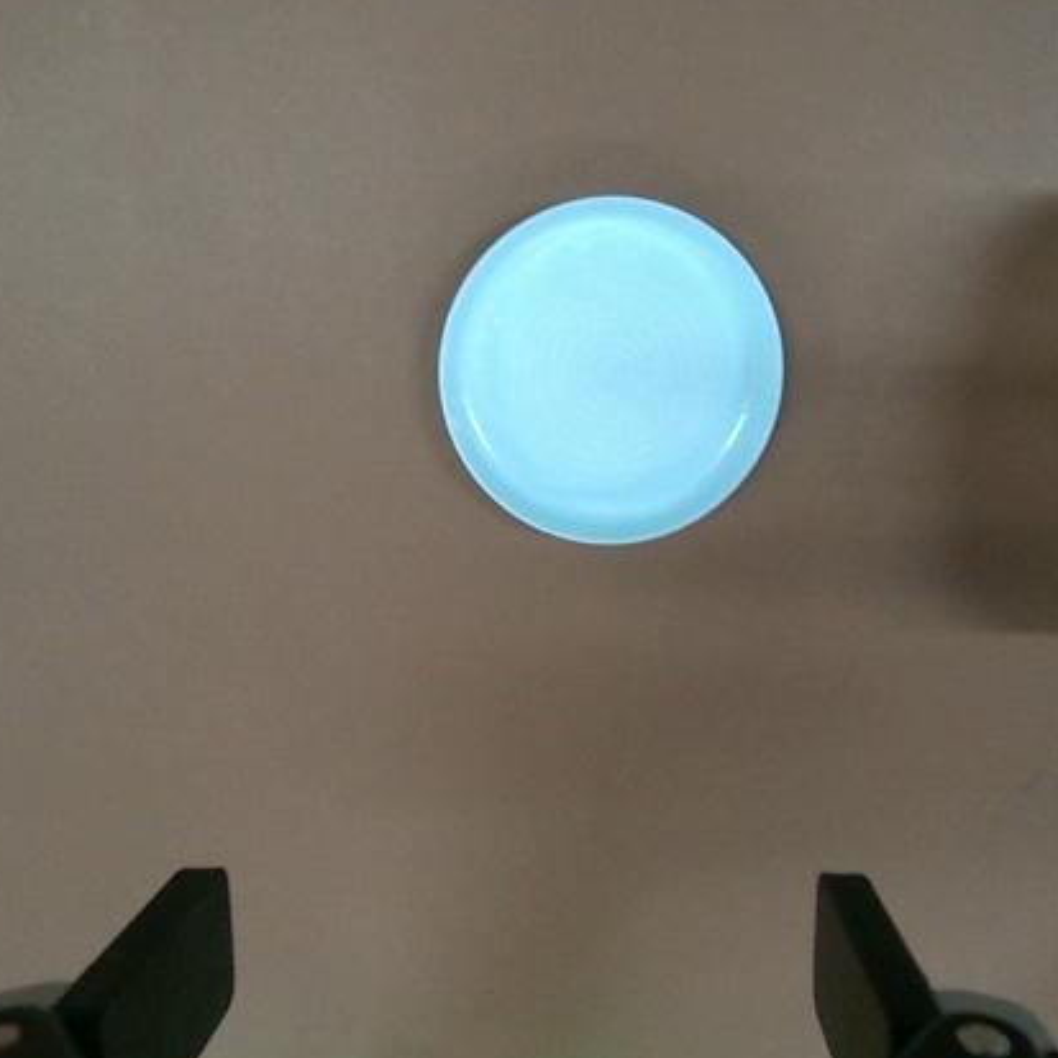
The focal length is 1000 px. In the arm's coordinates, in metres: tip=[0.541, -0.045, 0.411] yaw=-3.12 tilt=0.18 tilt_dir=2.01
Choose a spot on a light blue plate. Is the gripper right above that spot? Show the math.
Light blue plate: at (613, 336)
Spot straight below the gripper: (513, 487)
Offset right in the picture ≈ 0.059 m
Offset up in the picture ≈ 0.082 m
Picture right, in the arm's axes = (cos(yaw), sin(yaw)) = (cos(-3.12), sin(-3.12)) = (-1.000, -0.022)
Picture up, in the arm's axes = (-sin(yaw), cos(yaw)) = (0.022, -1.000)
Move = offset right × picture right + offset up × picture up = 0.059 × (-1.000, -0.022) + 0.082 × (0.022, -1.000) = (-0.057, -0.083) m
Goal = tip + move = (0.541, -0.045) + (-0.057, -0.083) = (0.484, -0.128) m
Length of the move = √((-0.057)² + (-0.083)²) = 0.101 m
Lined up (within 0.02 m)? 0.101 ≥ 0.02, so no
